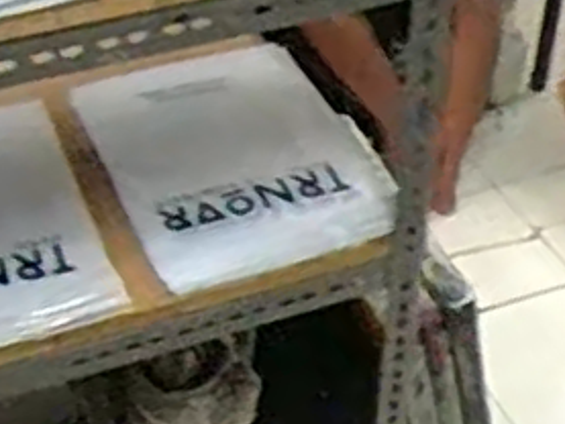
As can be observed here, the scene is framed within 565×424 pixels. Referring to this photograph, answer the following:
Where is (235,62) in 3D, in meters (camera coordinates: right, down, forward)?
(-0.055, -0.176, 1.367)

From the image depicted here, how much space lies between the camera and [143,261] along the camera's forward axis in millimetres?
1098

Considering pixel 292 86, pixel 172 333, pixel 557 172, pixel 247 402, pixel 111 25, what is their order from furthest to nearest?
pixel 557 172 > pixel 292 86 > pixel 247 402 > pixel 172 333 > pixel 111 25

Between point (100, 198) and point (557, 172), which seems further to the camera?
point (557, 172)

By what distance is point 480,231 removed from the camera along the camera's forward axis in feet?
7.397

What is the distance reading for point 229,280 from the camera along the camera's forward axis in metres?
1.056

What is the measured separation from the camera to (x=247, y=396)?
1.253 metres

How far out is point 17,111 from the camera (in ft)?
3.927

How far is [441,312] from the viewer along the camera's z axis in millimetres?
1496

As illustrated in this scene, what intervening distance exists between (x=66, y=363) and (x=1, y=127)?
30.2cm

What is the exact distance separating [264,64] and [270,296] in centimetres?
40.7

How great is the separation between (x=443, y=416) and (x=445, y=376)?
0.250 feet

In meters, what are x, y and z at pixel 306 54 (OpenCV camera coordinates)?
(0.035, -0.225, 1.654)

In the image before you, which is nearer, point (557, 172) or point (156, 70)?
point (156, 70)

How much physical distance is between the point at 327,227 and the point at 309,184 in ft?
0.211

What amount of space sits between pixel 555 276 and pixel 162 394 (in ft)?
3.743

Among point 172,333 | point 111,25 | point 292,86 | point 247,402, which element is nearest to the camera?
point 111,25

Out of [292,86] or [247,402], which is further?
[292,86]

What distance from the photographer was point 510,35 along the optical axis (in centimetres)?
258.2

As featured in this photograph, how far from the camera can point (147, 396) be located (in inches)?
49.71

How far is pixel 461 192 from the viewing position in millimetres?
2289

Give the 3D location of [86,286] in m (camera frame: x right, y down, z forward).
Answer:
(-0.172, 0.065, 1.025)

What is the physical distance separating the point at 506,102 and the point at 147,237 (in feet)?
5.471
